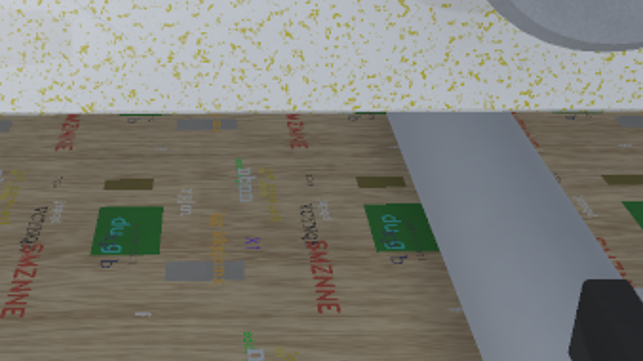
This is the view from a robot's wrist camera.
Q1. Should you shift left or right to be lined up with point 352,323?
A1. Right.

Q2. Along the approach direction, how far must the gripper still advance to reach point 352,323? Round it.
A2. 33 centimeters.

